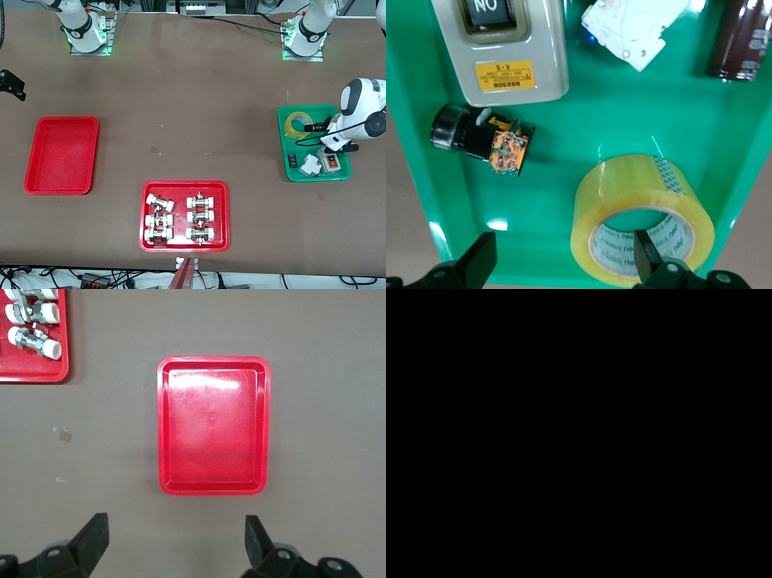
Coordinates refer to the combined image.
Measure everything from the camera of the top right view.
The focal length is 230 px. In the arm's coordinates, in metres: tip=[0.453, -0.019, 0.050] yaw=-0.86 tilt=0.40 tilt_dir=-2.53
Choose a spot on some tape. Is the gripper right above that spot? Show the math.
Tape: at (642, 220)
Going straight down, the gripper lands at: (572, 185)
Error right in the image ≈ 0.069 m
Error up in the image ≈ -0.044 m
Image right, in the arm's axes = (cos(yaw), sin(yaw)) = (cos(-0.86), sin(-0.86)) = (0.652, -0.758)
Image up, in the arm's axes = (-sin(yaw), cos(yaw)) = (0.758, 0.652)
Move = error right * image right + error up * image up = 0.069 * (0.652, -0.758) + (-0.044) * (0.758, 0.652) = (0.012, -0.081) m
New position = tip + move = (0.453, -0.019) + (0.012, -0.081) = (0.465, -0.100) m
Distance to move = sqrt(0.012^2 + (-0.081)^2) = 0.082 m
Lined up (within 0.02 m)? 0.082 >= 0.02, so no
